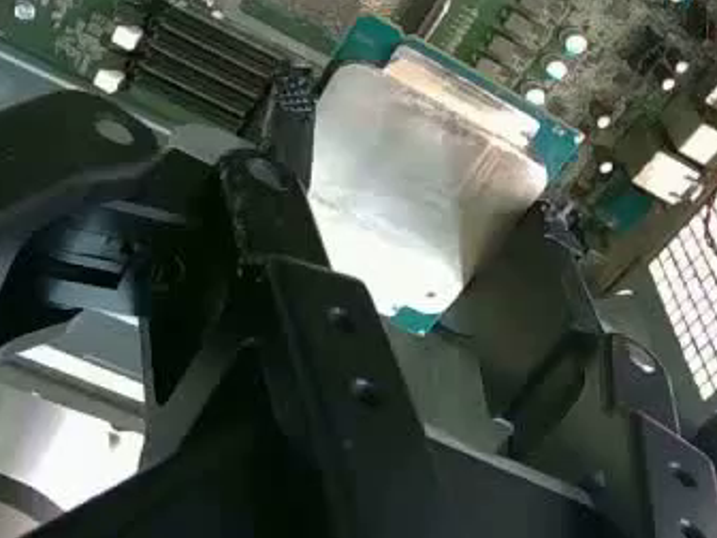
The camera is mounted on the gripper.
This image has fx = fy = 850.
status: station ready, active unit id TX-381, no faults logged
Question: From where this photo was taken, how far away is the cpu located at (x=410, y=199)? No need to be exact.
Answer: approx. 6 in

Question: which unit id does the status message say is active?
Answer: the active unit id is TX-381.

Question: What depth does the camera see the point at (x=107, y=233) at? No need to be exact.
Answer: approx. 4 in

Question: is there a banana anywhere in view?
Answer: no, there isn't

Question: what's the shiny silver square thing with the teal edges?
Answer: it looks like a computer processor with a metal lid.

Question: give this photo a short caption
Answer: gripper working over computer hardware

